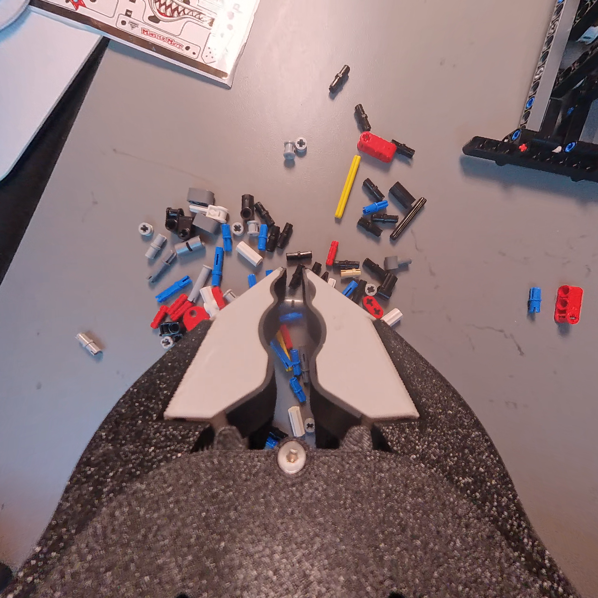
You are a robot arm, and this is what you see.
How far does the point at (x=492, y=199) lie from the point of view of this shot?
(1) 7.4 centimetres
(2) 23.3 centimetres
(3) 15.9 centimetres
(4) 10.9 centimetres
(3) 15.9 centimetres
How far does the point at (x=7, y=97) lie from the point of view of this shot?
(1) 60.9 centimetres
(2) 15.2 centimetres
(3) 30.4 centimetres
(2) 15.2 centimetres
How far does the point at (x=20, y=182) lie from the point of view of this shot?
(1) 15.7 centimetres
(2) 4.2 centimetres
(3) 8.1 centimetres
(1) 15.7 centimetres
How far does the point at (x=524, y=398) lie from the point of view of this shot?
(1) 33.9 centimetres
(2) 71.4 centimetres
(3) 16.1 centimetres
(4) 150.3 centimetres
(3) 16.1 centimetres
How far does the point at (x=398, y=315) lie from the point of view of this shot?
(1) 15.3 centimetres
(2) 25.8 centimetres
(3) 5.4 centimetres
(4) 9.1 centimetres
(1) 15.3 centimetres
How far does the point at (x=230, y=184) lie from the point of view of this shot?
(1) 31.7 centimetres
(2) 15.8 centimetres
(2) 15.8 centimetres
